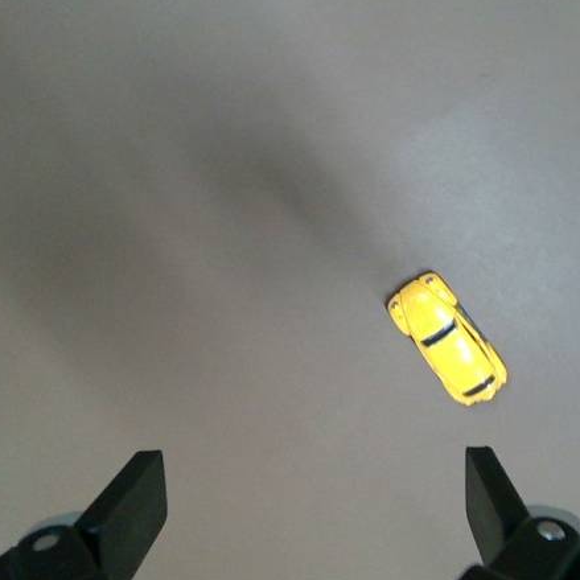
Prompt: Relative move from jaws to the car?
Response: 2.5 inches right, then 0.4 inches up, then 7.5 inches forward

